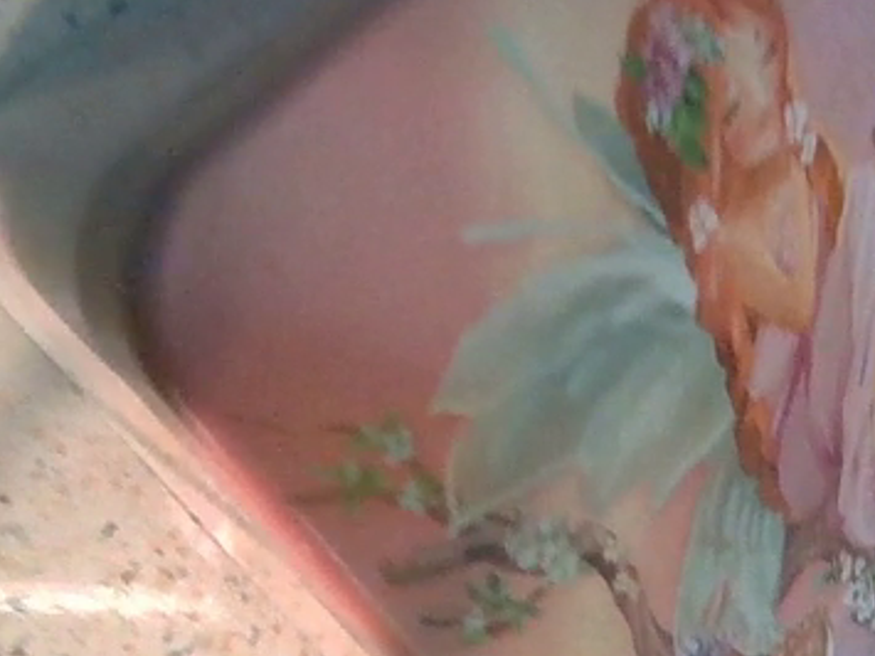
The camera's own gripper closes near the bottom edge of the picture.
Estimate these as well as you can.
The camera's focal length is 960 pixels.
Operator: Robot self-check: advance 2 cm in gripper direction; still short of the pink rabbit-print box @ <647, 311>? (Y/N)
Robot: Y
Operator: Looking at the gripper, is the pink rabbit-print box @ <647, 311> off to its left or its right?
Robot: right
